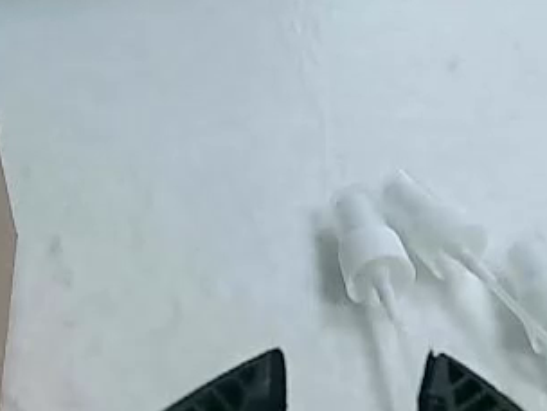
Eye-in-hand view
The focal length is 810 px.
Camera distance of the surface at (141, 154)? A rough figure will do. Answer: That's 0.37 meters.
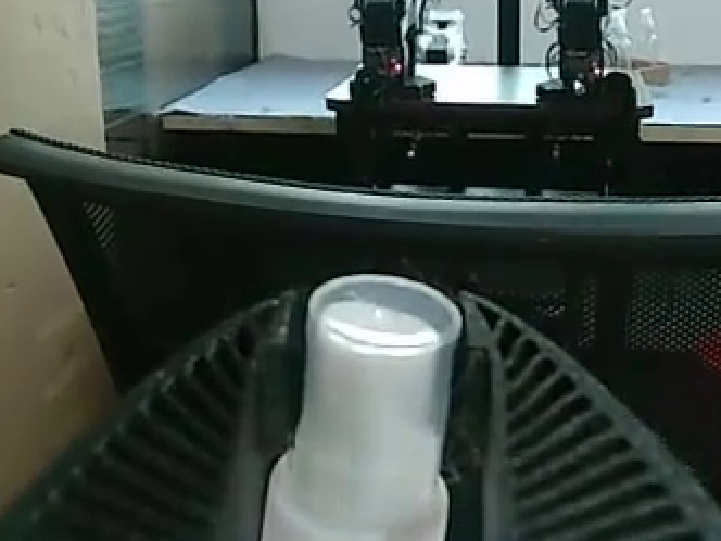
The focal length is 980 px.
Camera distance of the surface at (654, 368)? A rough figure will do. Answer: That's 0.54 meters.
